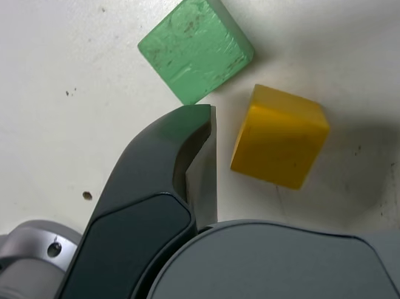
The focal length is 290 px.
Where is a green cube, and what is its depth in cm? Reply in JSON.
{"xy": [195, 45], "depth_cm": 14.0}
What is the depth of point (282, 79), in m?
0.170
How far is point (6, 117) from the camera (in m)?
0.223
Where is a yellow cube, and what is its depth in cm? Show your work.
Location: (279, 147)
Endpoints: (242, 125), (320, 151)
Size in the image = √((320 − 242)² + (151 − 125)²) = 82 px
Physical size ≈ 4.0 cm
Distance = focal length × physical size ÷ size in the image = 290 × 4.0 ÷ 82 = 14.1 cm
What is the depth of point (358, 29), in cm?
15.1
